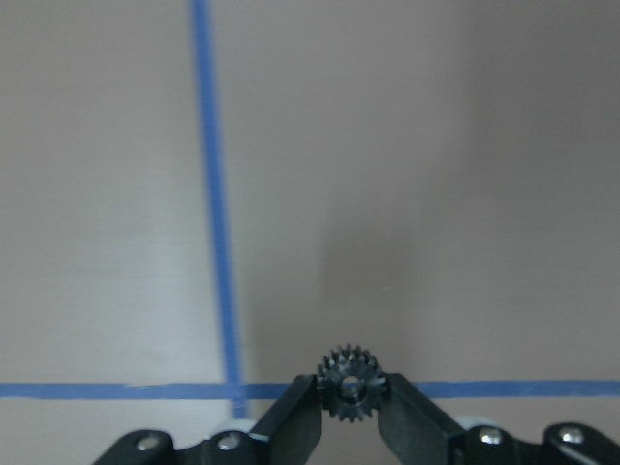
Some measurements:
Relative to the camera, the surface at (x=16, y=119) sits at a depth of 245 millimeters.
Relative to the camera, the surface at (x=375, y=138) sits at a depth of 238 millimeters.
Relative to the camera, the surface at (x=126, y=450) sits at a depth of 97 millimeters.
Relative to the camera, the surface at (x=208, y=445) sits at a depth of 105 millimeters.
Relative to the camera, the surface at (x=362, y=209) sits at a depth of 243 millimeters.
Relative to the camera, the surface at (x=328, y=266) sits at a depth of 248 millimeters.
